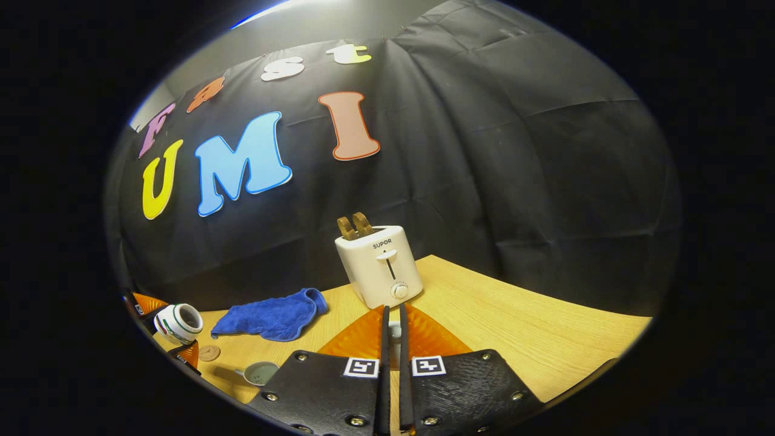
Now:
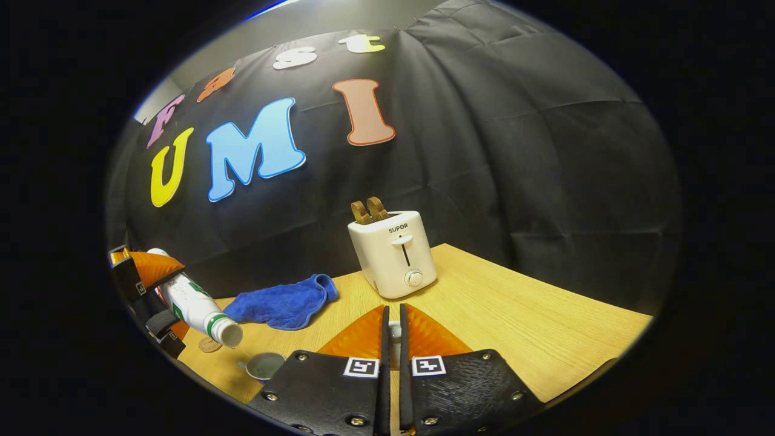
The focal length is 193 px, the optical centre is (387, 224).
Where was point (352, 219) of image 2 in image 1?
[338, 234]
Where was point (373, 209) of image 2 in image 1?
[359, 225]
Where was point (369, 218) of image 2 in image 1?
[354, 233]
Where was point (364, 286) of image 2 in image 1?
[353, 298]
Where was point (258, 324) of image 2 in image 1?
[252, 336]
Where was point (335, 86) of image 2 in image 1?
[321, 99]
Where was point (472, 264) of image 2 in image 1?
[458, 275]
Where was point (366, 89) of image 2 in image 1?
[351, 103]
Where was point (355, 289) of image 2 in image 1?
[343, 302]
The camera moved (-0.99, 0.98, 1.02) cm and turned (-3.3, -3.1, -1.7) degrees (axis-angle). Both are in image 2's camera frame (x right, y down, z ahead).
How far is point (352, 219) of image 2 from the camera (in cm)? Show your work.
Match in image 1: (338, 234)
Lens distortion: small
With the camera's turn undone = (338, 234) rotated by (3.3, 3.1, 1.7) degrees = (349, 222)
Parallax in x = 349 - 352 = -3 px, too small to triangulate
Depth ≈ 55.4 cm
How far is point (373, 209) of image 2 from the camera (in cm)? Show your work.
Match in image 1: (359, 225)
Lens distortion: small
With the camera's turn undone = (359, 225) rotated by (3.3, 3.1, 1.7) degrees = (370, 213)
Parallax in y = 213 - 209 = 4 px, too small to triangulate
Depth ≈ 41.3 cm
